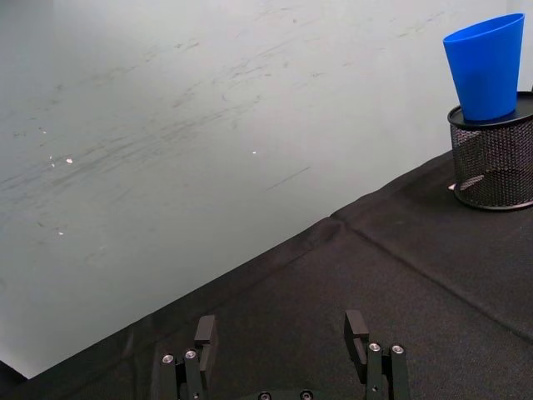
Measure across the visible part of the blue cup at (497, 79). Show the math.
Physical size ≈ 9.0 cm
Edges: (481, 22), (507, 113)
Apparent size = sqrt((507 - 481)^2 + (113 - 22)^2) = 95 px
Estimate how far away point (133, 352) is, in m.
0.354
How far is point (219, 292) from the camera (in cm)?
39.0
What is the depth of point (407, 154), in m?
0.840
